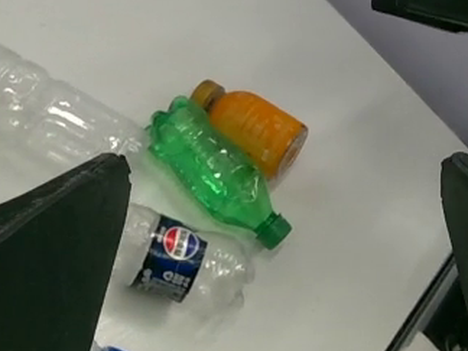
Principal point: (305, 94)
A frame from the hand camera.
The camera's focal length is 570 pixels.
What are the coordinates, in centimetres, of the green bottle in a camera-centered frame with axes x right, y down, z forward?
-7.8, 6.9, 50.0

